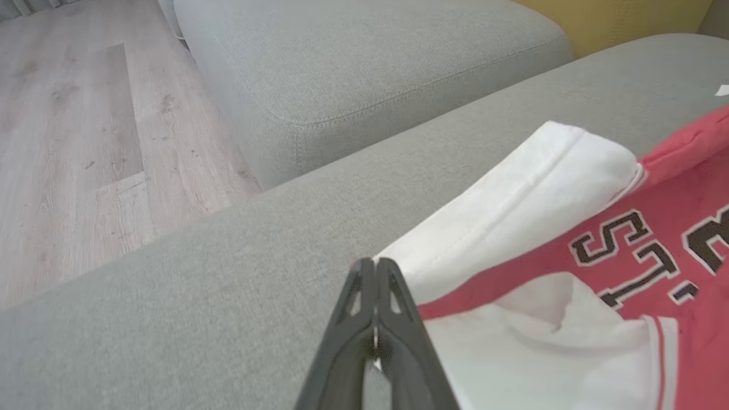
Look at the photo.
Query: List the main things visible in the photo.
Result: Sofa, garment, floor, gripper, yellow cushion
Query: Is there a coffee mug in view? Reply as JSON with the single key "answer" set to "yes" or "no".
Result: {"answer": "no"}
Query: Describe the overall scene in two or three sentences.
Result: A red and white garment with dark, white-edged lettering lies on grey upholstered furniture. A dark gripper reaches in from the bottom edge, close to a white part of the fabric. Pale wood-look flooring shows at the upper left, and something yellow is at the upper right.
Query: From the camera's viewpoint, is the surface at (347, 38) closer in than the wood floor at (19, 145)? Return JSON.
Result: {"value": true}
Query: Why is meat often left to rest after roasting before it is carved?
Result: Resting helps the meat hold on to its juices when it is cut.
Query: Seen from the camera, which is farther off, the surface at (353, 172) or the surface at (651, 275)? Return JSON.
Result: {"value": "surface at (353, 172)"}
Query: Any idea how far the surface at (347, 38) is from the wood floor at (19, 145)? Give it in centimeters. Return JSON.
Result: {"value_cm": 131.8}
